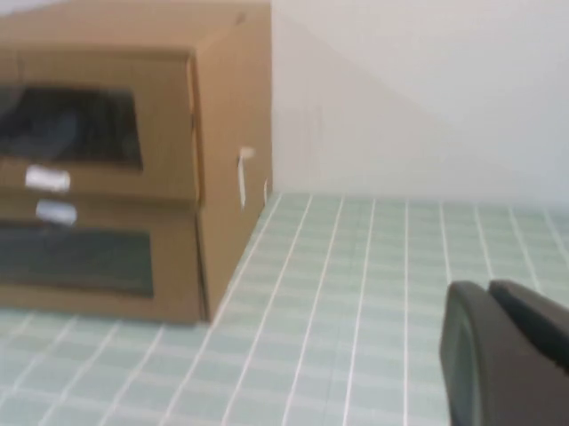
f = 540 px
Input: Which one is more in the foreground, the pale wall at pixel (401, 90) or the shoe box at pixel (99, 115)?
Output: Between the pale wall at pixel (401, 90) and the shoe box at pixel (99, 115), the one closer to the camera is the shoe box.
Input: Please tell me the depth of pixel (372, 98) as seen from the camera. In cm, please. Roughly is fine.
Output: Seen from the camera, pixel (372, 98) lies at a depth of 74 centimetres.
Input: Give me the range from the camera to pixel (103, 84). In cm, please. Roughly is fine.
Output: Judging by eye, pixel (103, 84) is 43 centimetres from the camera.
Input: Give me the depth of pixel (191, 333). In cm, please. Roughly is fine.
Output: The depth of pixel (191, 333) is 53 centimetres.
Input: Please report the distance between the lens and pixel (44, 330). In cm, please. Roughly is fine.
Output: Pixel (44, 330) sits 54 centimetres from the camera.
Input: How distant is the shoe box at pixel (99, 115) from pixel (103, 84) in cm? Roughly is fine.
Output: Measured point to point, pixel (103, 84) and the shoe box at pixel (99, 115) are 3 centimetres apart.
